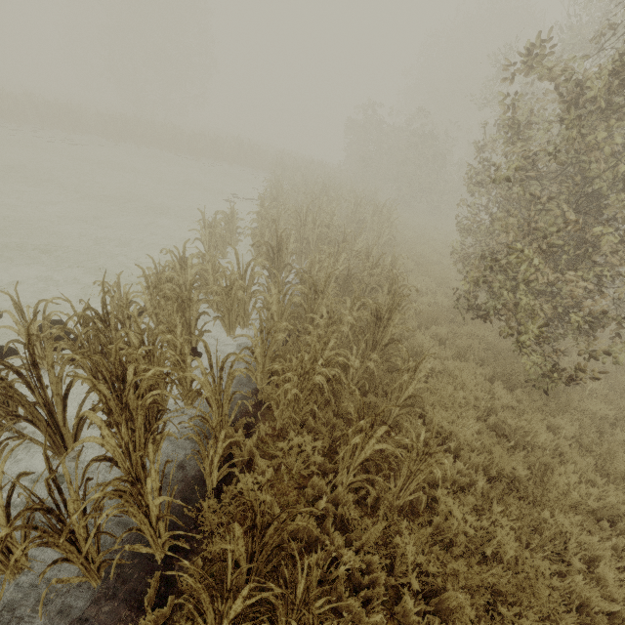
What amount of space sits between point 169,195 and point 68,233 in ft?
21.0

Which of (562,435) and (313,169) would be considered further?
(313,169)

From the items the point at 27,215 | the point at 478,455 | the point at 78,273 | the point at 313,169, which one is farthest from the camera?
the point at 313,169

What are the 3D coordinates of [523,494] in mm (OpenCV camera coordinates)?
(2881, 2482, 4258)

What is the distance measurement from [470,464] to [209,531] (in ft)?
12.0

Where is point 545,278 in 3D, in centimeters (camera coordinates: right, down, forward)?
(387, -56, 520)

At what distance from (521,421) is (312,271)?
16.1ft

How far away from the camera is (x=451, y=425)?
5.29 metres

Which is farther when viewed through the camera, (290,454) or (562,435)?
(562,435)

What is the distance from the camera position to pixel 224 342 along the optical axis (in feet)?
21.3

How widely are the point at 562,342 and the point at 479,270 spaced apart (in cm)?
427

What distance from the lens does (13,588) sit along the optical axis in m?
2.90

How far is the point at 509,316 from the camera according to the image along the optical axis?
6.11 meters

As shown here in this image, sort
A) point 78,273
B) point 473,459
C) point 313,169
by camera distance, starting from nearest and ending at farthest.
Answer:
1. point 473,459
2. point 78,273
3. point 313,169

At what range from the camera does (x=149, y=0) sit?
29.4 metres

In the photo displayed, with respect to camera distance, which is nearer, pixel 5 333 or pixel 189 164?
pixel 5 333

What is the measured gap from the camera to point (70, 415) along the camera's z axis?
15.0 feet

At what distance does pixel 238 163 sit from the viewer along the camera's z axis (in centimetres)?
2586

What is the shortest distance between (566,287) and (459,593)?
4744mm

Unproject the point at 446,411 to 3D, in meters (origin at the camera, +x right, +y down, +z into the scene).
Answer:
(2.38, 1.76, 5.54)

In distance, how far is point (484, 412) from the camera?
19.4 ft

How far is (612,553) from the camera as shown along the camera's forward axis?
4008 millimetres
